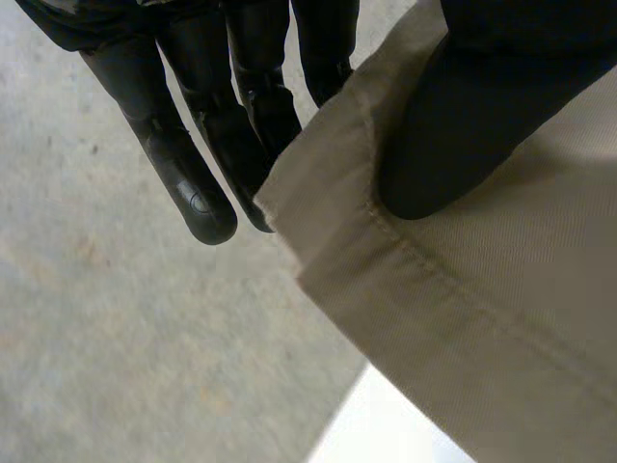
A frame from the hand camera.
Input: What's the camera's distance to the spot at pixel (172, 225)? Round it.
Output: The range from the camera to the spot at pixel (172, 225) is 21 inches.
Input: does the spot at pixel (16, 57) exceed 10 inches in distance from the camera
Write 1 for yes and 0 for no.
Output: 1
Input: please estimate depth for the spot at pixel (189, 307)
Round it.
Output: The z-distance from the camera to the spot at pixel (189, 307) is 20 inches.
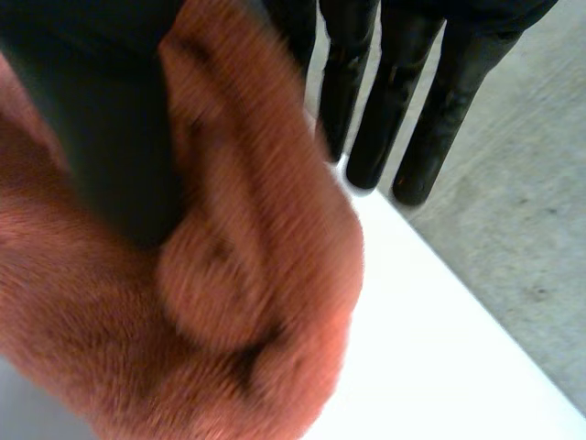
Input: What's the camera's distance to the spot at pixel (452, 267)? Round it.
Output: The range from the camera to the spot at pixel (452, 267) is 24 inches.
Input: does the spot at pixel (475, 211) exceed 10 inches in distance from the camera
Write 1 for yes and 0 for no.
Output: 1
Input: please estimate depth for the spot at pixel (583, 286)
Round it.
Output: The z-distance from the camera to the spot at pixel (583, 286) is 20 inches.
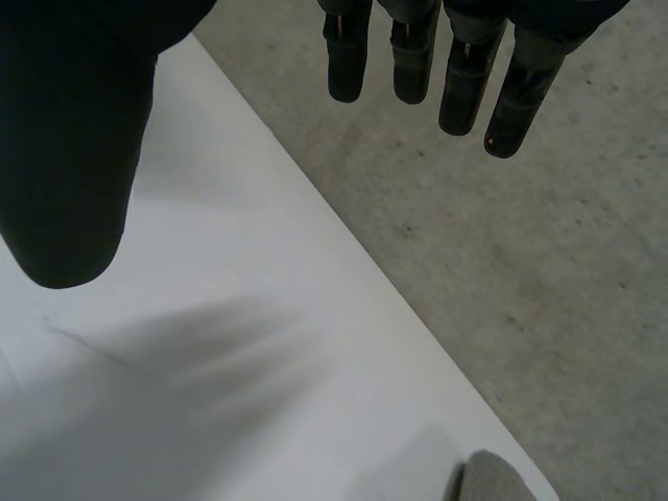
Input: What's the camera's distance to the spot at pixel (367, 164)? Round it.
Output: The range from the camera to the spot at pixel (367, 164) is 27 inches.
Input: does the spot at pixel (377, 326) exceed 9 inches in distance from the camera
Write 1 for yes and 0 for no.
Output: 1
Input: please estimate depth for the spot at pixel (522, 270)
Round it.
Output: The z-distance from the camera to the spot at pixel (522, 270) is 23 inches.
